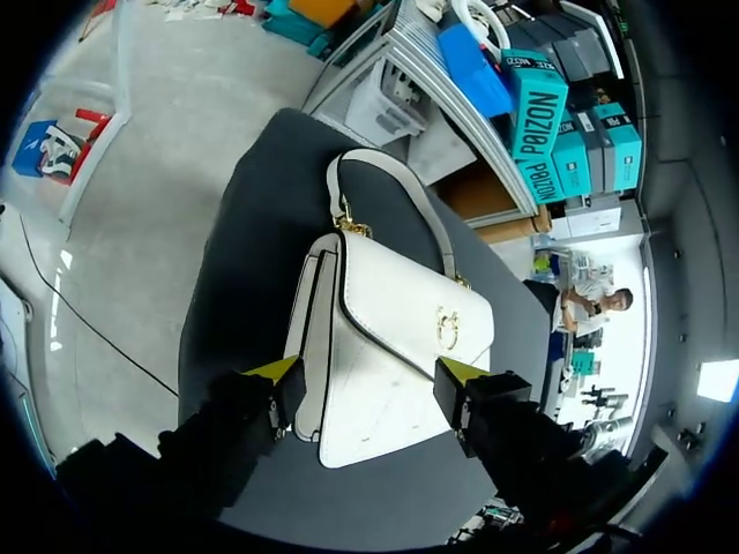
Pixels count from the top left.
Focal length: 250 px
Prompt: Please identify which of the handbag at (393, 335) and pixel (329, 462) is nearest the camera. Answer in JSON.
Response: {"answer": "pixel (329, 462)"}

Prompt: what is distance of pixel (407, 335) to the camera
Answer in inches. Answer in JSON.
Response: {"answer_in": 5.6}

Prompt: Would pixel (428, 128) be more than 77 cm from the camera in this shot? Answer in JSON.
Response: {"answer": true}

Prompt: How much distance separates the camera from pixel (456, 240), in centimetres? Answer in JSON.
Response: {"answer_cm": 30.8}

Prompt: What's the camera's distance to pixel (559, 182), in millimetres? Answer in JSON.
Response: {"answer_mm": 748}

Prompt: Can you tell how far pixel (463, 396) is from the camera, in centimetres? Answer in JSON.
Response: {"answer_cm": 7.2}

